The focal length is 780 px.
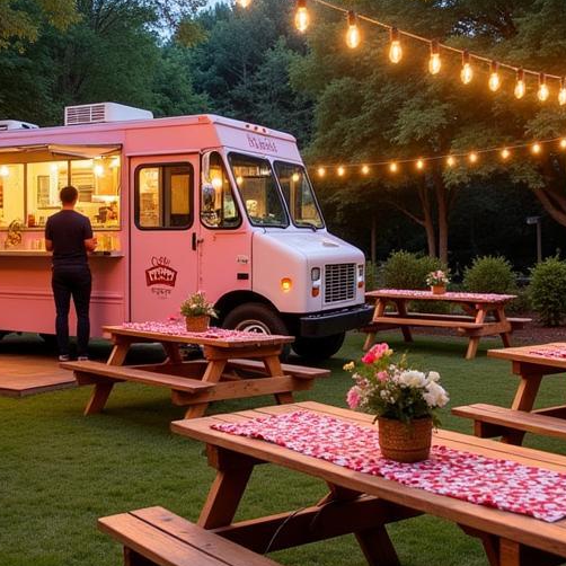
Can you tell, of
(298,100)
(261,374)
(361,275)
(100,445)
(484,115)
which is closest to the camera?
(100,445)

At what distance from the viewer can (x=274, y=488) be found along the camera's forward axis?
15.7 feet

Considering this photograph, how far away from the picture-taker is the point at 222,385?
6.06 m

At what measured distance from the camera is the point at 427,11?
23.0 metres

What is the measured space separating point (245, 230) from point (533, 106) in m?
14.3

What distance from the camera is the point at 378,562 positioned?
11.8ft

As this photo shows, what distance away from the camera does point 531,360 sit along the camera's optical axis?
5710mm

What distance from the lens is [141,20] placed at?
24685mm

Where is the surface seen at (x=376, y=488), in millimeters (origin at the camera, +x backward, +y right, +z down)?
(-2623, 304, 685)

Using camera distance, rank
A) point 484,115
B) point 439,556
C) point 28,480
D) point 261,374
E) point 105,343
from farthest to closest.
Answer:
point 484,115, point 105,343, point 261,374, point 28,480, point 439,556

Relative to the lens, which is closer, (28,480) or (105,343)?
(28,480)

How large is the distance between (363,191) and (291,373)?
2204cm

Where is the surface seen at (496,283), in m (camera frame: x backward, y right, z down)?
(-14.60, 3.87, 0.01)

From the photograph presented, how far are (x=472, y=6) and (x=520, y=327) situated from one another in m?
13.5

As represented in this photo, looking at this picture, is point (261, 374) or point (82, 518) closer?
point (82, 518)

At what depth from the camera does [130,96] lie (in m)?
23.9

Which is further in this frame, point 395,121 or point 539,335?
point 395,121

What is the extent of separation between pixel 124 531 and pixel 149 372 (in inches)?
151

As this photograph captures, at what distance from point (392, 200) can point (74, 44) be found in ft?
46.7

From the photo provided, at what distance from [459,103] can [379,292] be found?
1251 cm

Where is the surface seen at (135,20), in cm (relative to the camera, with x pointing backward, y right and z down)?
(-2458, -474, -839)

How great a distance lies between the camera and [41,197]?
388 inches

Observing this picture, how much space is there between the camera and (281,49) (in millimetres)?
34293
